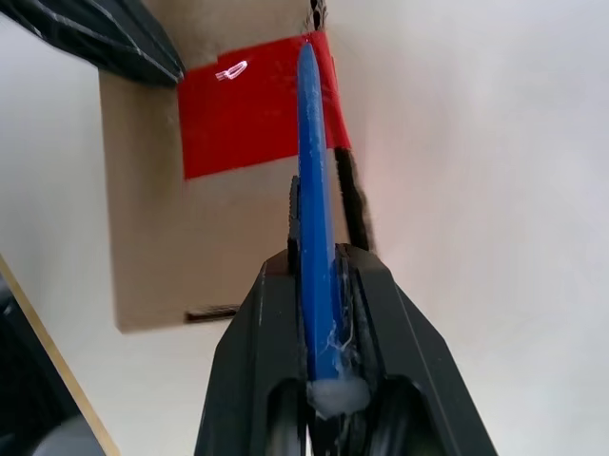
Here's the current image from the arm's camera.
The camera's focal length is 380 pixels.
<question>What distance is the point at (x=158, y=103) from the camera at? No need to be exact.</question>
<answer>Depth: 15 centimetres.</answer>
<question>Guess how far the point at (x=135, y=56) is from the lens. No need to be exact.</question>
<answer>Maybe 13 centimetres.</answer>
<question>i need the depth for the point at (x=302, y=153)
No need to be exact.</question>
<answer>Close to 9 centimetres.</answer>
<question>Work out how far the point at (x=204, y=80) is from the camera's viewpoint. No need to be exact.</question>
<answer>That's 14 centimetres.</answer>
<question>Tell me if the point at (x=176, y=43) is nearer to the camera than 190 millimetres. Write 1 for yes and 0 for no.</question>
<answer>1</answer>
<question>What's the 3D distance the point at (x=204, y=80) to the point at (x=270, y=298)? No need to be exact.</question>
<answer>Best guess: 11 centimetres.</answer>
